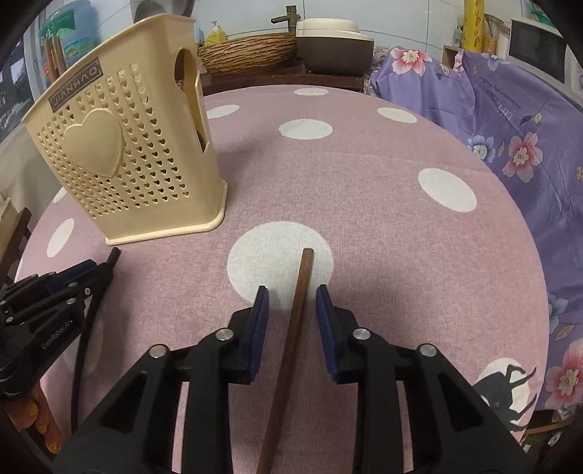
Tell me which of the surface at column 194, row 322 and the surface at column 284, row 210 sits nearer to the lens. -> surface at column 194, row 322
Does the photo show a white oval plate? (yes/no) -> no
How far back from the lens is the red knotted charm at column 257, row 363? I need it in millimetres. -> not in this picture
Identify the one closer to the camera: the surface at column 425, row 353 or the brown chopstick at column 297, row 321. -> surface at column 425, row 353
